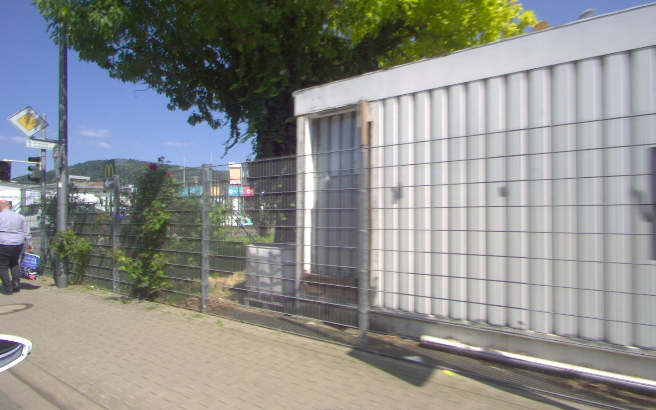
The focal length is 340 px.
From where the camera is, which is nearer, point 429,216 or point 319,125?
point 429,216

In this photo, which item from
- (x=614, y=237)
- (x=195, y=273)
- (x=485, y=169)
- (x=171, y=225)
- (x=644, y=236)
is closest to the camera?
(x=614, y=237)

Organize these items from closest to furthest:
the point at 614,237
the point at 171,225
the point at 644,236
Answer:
the point at 614,237 → the point at 644,236 → the point at 171,225

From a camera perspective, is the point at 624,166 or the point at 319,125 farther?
the point at 319,125

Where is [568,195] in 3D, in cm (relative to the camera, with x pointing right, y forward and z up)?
(211, 295, 13)

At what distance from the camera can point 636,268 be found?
9.09 ft

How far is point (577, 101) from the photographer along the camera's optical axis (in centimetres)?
301

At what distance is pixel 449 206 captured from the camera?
139 inches

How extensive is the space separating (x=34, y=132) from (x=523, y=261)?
810 cm

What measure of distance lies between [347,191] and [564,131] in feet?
7.45

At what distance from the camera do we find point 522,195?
3070 mm

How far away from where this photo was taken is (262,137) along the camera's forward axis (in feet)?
23.0

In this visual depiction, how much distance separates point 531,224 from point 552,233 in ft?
0.59

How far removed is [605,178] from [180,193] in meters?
5.43

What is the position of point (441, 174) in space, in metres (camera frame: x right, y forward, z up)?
(1.17, 3.48, 0.36)

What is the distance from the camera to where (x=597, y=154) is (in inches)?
109

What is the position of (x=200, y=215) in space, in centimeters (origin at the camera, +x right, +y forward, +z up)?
(-214, 559, -7)

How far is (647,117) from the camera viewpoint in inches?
107

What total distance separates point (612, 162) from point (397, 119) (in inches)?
78.7

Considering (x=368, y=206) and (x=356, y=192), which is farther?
(x=356, y=192)

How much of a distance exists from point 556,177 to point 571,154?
222 mm

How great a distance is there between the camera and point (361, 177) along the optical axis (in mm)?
3498

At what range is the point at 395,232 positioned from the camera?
149 inches
